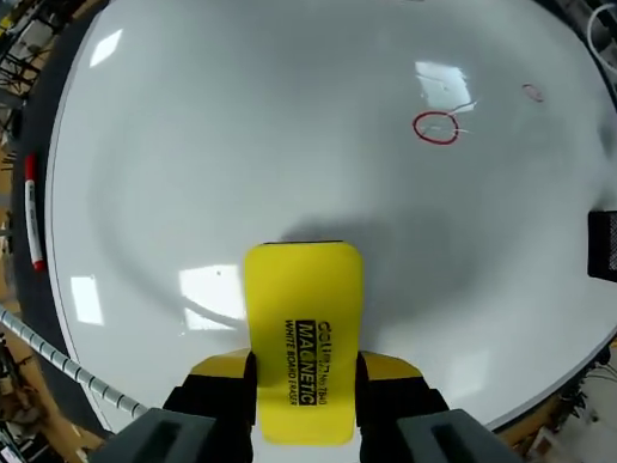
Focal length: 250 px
### Depth reading at pixel (316, 339)? [centimetres] Roughly is fine. Tell me briefly.
Pixel (316, 339) sits about 9 cm away.

### Depth reading at pixel (305, 125)? [centimetres] Roughly is fine. Tell me briefly.
Pixel (305, 125) sits about 15 cm away.

### Depth reading at pixel (293, 310)? [centimetres] Roughly is fine. Tell me briefly.
Pixel (293, 310) sits about 9 cm away.

### Depth reading at pixel (175, 98)? [centimetres] Roughly is fine. Tell me briefly.
Pixel (175, 98) sits about 15 cm away.

### Depth reading at pixel (110, 348)? [centimetres] Roughly is fine. Tell me briefly.
Pixel (110, 348) sits about 15 cm away.

### Depth reading at pixel (175, 189)? [centimetres] Roughly is fine. Tell me briefly.
Pixel (175, 189) sits about 15 cm away.

